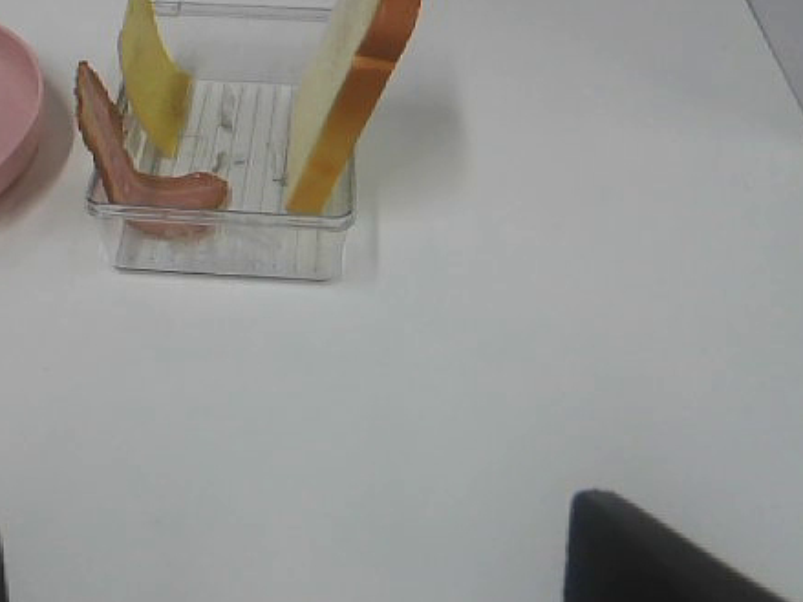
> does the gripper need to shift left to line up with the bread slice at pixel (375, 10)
No.
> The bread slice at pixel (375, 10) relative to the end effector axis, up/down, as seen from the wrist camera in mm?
58mm up.
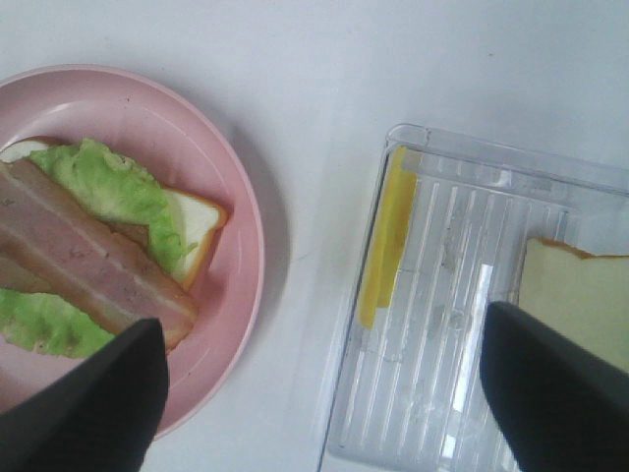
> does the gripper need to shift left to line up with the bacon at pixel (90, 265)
Yes.
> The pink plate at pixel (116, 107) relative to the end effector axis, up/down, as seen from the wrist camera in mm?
30mm up.
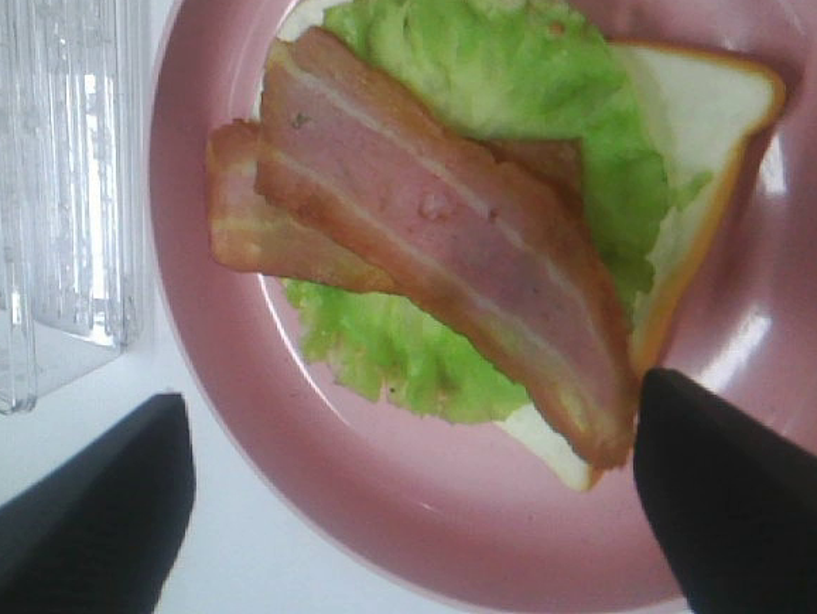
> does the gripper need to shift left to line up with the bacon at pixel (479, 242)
No.
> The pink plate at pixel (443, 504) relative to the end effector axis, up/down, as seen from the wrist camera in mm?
75mm down.
